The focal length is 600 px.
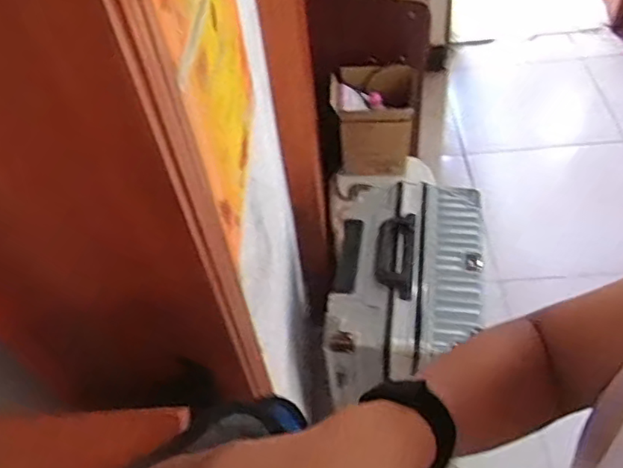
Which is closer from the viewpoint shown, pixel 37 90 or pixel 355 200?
pixel 37 90

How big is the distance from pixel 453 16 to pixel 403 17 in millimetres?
1142

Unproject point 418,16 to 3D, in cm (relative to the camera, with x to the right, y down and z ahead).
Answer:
(26.6, -54.1, 148.6)

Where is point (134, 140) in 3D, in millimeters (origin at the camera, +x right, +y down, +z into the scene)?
(-113, -59, 382)

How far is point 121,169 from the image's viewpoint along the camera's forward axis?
1.318 ft

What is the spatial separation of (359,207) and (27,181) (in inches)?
35.87

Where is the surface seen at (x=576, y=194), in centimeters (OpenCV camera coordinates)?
(93.6, -14.1, 211.4)

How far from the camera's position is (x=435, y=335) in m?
1.05

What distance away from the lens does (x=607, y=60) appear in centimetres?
226.3

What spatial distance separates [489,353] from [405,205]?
29.74 inches

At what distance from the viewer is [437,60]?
240.7cm

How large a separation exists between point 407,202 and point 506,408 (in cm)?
76.2

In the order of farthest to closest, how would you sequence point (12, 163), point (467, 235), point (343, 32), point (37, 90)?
point (343, 32)
point (467, 235)
point (12, 163)
point (37, 90)

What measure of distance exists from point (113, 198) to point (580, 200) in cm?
201.8

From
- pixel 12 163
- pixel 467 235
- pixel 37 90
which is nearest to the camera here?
pixel 37 90

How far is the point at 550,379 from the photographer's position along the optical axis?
18.91 inches

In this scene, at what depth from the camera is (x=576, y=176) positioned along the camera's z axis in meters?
2.11

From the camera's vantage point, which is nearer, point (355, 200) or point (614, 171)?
point (355, 200)

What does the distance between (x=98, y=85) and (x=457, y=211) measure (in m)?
0.95

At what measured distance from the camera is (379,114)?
149.4 centimetres

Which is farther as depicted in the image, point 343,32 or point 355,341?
point 343,32

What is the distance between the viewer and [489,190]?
2173 millimetres

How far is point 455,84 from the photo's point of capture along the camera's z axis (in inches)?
93.33
